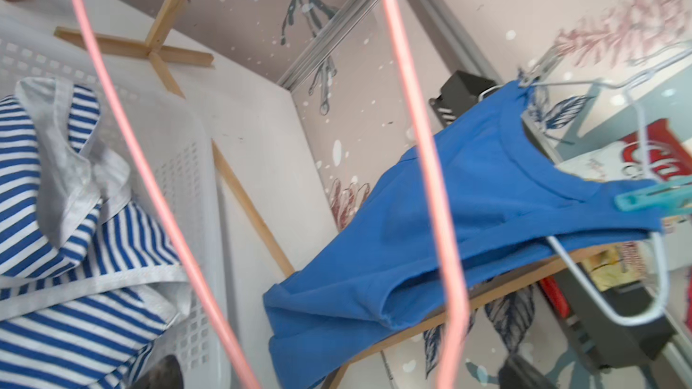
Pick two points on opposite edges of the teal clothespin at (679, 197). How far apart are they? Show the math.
Physical span ≈ 2.2 cm
Endpoints: (676, 178), (683, 214)
Span in the image = √((683 − 676)² + (214 − 178)²) = 37 px
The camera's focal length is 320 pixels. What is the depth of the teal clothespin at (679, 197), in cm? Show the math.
Distance = focal length × physical span / span in the image = 320 × 2.2 / 37 = 19.0 cm
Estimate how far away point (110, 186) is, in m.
0.286
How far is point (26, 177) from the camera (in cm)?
20.7
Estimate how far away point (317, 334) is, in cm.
35.7
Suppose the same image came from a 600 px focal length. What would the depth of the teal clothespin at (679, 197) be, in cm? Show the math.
Distance = focal length × physical span / span in the image = 600 × 2.2 / 37 = 35.7 cm
